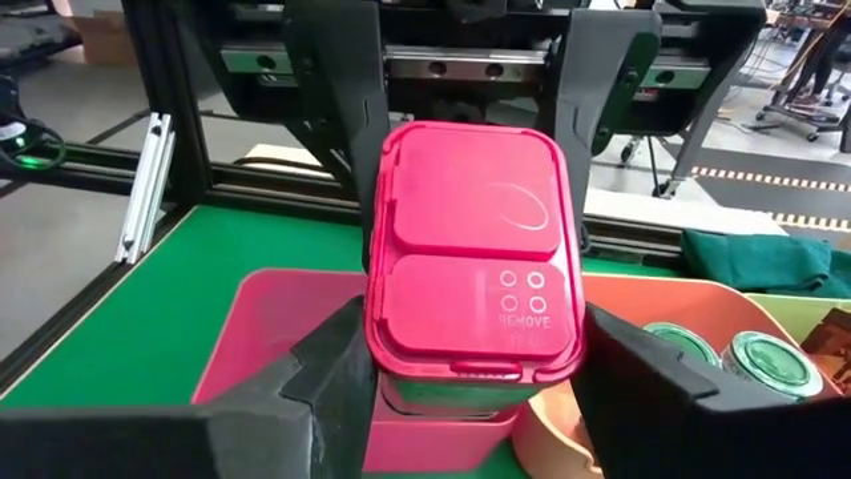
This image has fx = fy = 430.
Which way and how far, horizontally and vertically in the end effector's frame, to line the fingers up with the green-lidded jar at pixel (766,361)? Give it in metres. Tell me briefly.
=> Shift 0.177 metres to the right and 0.090 metres down.
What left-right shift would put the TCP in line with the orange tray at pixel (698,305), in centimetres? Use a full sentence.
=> Lining my fingers up with the orange tray at pixel (698,305) takes a sideways move of 20.8 centimetres to the right.
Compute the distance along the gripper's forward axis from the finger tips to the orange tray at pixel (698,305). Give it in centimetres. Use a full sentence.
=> The orange tray at pixel (698,305) lies ahead of the gripper tips, along the gripper axis, by 21.4 centimetres.
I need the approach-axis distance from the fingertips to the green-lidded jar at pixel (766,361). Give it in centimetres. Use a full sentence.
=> The approach-axis offset between the TCP and the green-lidded jar at pixel (766,361) is 10.4 centimetres.
